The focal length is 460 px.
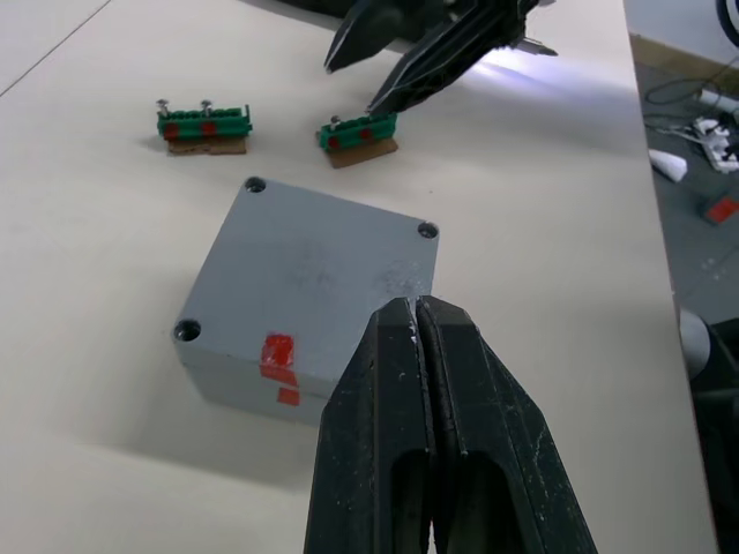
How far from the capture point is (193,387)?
6.81 inches

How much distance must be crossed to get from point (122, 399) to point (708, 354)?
35.6 centimetres

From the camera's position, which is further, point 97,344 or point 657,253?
point 657,253

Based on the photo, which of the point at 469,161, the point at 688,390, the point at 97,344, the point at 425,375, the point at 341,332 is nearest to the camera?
the point at 425,375

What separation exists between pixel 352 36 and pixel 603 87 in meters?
0.230

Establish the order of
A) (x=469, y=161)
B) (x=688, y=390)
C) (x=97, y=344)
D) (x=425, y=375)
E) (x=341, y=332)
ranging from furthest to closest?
(x=469, y=161)
(x=688, y=390)
(x=97, y=344)
(x=341, y=332)
(x=425, y=375)

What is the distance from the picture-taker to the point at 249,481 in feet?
0.522

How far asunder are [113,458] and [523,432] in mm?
151

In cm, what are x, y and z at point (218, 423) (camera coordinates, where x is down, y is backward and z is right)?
(5.4, -16.8, -5.6)

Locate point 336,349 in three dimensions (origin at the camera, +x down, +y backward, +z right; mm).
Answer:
(22, -140, -10)

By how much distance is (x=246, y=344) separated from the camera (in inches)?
5.38

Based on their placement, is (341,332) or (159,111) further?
(159,111)

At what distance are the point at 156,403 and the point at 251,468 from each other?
43 mm

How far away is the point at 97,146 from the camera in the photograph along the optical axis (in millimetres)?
234

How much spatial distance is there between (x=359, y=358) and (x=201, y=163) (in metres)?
0.203

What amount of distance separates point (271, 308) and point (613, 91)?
34.3 centimetres

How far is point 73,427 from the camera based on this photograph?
159 millimetres

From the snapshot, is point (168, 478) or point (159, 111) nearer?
point (168, 478)

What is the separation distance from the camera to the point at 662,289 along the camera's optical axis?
9.80 inches

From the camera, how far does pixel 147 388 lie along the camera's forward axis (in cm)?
17.0

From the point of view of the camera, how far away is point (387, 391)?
0.064 metres

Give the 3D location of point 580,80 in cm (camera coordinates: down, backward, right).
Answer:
(-15.4, -35.2, 16.5)

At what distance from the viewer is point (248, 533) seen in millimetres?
151
